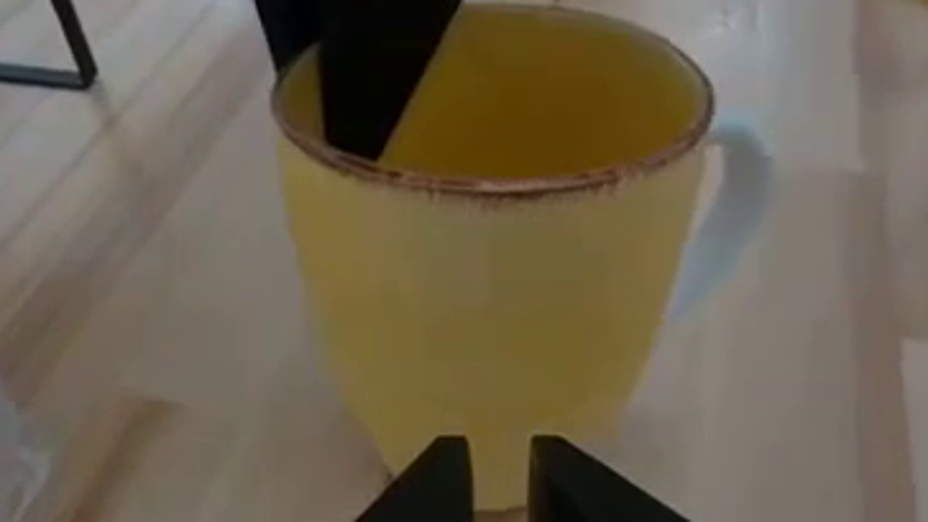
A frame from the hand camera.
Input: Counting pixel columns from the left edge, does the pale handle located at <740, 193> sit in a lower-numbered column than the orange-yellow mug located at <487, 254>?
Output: no
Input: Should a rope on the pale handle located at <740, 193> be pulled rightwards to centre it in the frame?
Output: no
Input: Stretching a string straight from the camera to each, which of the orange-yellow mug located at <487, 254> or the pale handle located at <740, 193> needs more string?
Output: the pale handle
